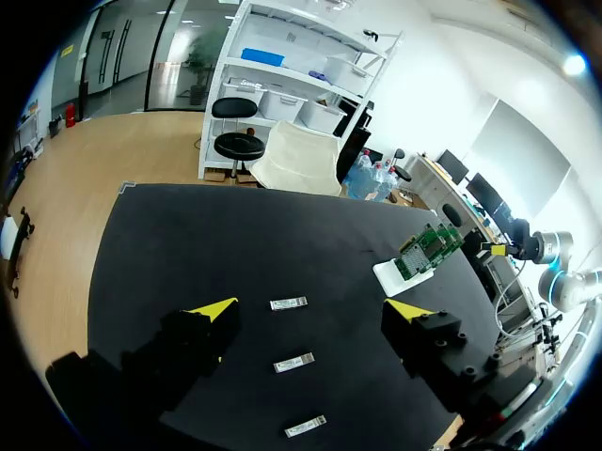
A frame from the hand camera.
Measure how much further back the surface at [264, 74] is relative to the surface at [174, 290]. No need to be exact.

4 feet

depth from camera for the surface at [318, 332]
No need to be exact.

1 foot

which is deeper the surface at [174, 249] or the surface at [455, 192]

the surface at [455, 192]

